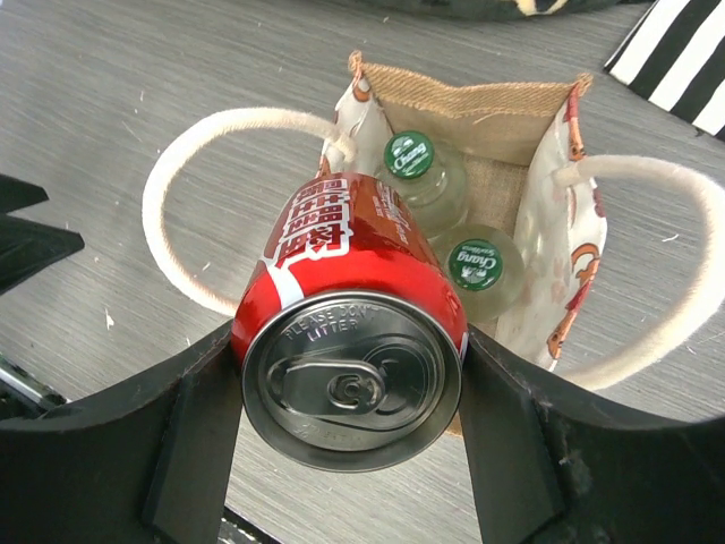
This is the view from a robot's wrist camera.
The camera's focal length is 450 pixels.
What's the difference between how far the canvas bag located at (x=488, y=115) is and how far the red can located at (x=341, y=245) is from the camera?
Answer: 0.15 m.
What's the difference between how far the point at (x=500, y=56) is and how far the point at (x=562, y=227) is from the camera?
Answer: 0.12 m.
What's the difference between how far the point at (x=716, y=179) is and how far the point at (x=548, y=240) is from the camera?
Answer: 0.05 m.
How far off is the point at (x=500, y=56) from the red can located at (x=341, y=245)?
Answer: 0.36 m.
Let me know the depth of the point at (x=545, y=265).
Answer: 0.30 m.
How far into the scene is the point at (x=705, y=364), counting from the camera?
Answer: 0.34 m.
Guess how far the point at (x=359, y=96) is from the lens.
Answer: 0.27 m.
